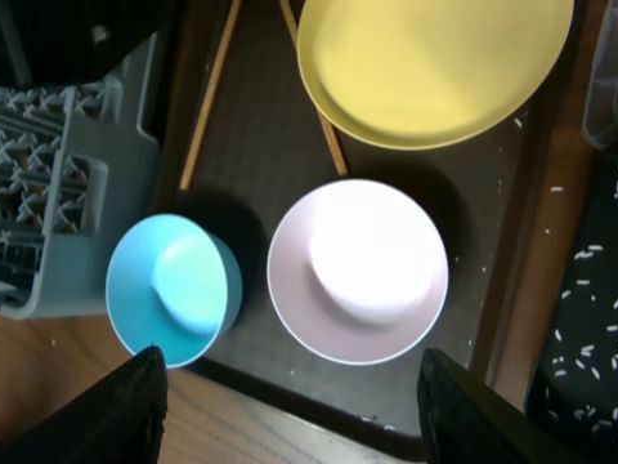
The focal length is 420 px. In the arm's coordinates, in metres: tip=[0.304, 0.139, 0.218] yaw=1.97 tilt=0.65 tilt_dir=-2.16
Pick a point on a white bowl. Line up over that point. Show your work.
White bowl: at (358, 263)
Where the gripper would land: (406, 310)
Offset right in the picture ≈ -0.035 m
Offset up in the picture ≈ 0.033 m
Picture right, in the arm's axes = (cos(yaw), sin(yaw)) = (cos(1.97), sin(1.97)) = (-0.389, 0.921)
Picture up, in the arm's axes = (-sin(yaw), cos(yaw)) = (-0.921, -0.389)
Move = offset right × picture right + offset up × picture up = -0.035 × (-0.389, 0.921) + 0.033 × (-0.921, -0.389) = (-0.017, -0.045) m
Goal = tip + move = (0.304, 0.139) + (-0.017, -0.045) = (0.287, 0.094) m
Length of the move = √((-0.017)² + (-0.045)²) = 0.048 m
Lined up already (within 0.02 m)? 0.048 ≥ 0.02, so no
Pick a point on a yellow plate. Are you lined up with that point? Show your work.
Yellow plate: at (421, 68)
Where the gripper would land: (406, 310)
Offset right in the picture ≈ 0.015 m
Offset up in the picture ≈ 0.176 m
Picture right, in the arm's axes = (cos(yaw), sin(yaw)) = (cos(1.97), sin(1.97)) = (-0.389, 0.921)
Picture up, in the arm's axes = (-sin(yaw), cos(yaw)) = (-0.921, -0.389)
Move = offset right × picture right + offset up × picture up = 0.015 × (-0.389, 0.921) + 0.176 × (-0.921, -0.389) = (-0.168, -0.055) m
Goal = tip + move = (0.304, 0.139) + (-0.168, -0.055) = (0.136, 0.084) m
Length of the move = √((-0.168)² + (-0.055)²) = 0.177 m
Lined up (within 0.02 m)? 0.177 ≥ 0.02, so no
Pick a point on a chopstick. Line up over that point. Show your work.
Chopstick: at (332, 141)
Where the gripper would land: (406, 310)
Offset right in the picture ≈ -0.055 m
Offset up in the picture ≈ 0.130 m
Picture right, in the arm's axes = (cos(yaw), sin(yaw)) = (cos(1.97), sin(1.97)) = (-0.389, 0.921)
Picture up, in the arm's axes = (-sin(yaw), cos(yaw)) = (-0.921, -0.389)
Move = offset right × picture right + offset up × picture up = -0.055 × (-0.389, 0.921) + 0.130 × (-0.921, -0.389) = (-0.098, -0.101) m
Goal = tip + move = (0.304, 0.139) + (-0.098, -0.101) = (0.206, 0.038) m
Length of the move = √((-0.098)² + (-0.101)²) = 0.141 m
Lined up already (within 0.02 m)? 0.141 ≥ 0.02, so no
